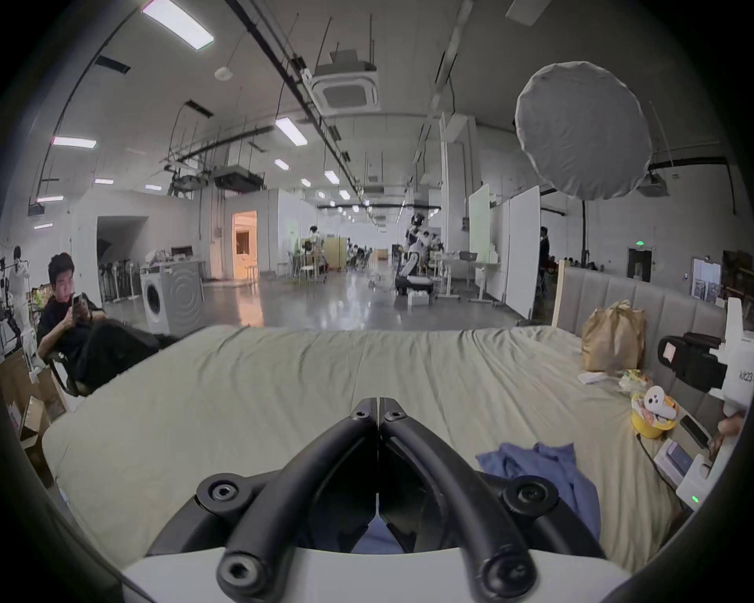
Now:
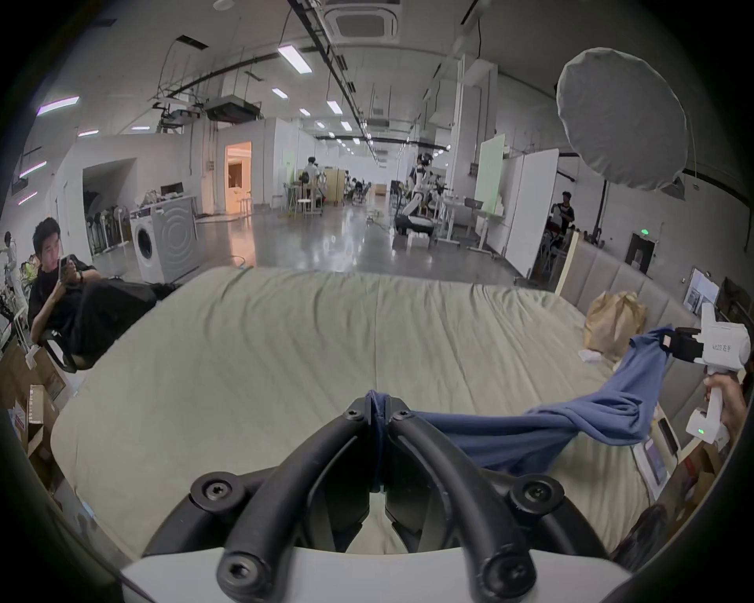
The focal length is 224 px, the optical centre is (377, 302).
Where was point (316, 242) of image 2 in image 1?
[322, 307]
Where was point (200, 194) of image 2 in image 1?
[208, 259]
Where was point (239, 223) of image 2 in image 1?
[246, 289]
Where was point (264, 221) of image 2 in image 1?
[270, 288]
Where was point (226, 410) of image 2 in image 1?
[205, 441]
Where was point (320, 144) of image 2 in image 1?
[321, 213]
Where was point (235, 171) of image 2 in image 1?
[242, 239]
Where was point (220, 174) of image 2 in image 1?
[227, 241]
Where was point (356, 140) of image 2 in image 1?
[355, 208]
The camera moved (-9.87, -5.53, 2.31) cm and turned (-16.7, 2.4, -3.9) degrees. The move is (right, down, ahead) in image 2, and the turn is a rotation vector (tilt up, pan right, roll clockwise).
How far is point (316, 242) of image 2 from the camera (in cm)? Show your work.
Match in image 1: (322, 307)
Lens distortion: small
Without the rotation = (322, 307) rotated by (16.7, -2.4, 3.9) degrees = (312, 236)
Parallax in y = 236 − 242 = -6 px, too small to triangulate
Depth ≈ 332.7 cm
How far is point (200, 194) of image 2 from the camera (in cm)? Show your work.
Match in image 1: (208, 259)
Lens distortion: too large to triangulate
Depth ≈ 474.7 cm
